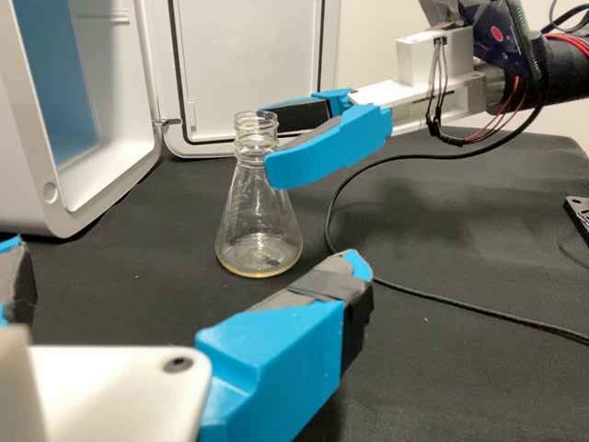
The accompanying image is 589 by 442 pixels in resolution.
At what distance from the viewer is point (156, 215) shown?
454 mm

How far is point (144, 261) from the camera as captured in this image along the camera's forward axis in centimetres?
37.5

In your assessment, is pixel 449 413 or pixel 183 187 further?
pixel 183 187

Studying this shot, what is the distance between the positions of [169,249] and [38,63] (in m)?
0.278

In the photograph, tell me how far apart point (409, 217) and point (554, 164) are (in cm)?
31.9

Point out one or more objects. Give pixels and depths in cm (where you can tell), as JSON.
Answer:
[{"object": "flask", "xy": [259, 212], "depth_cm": 32.8}, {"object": "black cable", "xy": [442, 298]}]

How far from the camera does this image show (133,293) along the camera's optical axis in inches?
13.11

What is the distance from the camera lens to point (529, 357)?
0.283 metres

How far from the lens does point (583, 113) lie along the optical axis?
0.744 metres

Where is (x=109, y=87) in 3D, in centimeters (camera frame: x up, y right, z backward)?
(17.6, -24.0, -54.6)

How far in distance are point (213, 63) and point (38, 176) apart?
302 mm

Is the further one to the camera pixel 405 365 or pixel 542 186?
pixel 542 186

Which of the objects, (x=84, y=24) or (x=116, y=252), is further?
(x=84, y=24)

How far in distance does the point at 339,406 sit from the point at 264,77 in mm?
485

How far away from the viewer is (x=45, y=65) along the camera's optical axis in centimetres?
48.3

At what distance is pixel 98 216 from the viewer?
443 millimetres

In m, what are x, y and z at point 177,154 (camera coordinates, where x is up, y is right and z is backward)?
(0.099, -0.168, -0.601)

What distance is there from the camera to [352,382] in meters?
0.261
